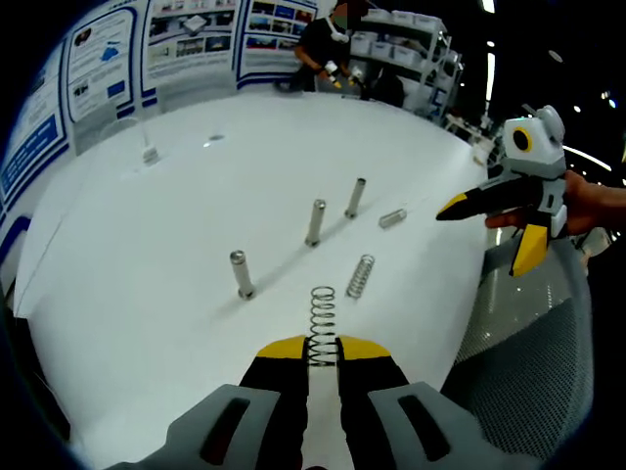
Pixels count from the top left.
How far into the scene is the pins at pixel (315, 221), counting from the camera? About 21.2 cm from the camera.
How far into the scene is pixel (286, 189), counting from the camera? About 30.5 cm from the camera.
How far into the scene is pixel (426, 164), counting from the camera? About 51.2 cm from the camera.
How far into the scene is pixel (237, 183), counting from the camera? About 30.0 cm from the camera.
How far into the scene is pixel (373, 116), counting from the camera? About 84.2 cm from the camera.
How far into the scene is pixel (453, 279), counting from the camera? About 23.7 cm from the camera.
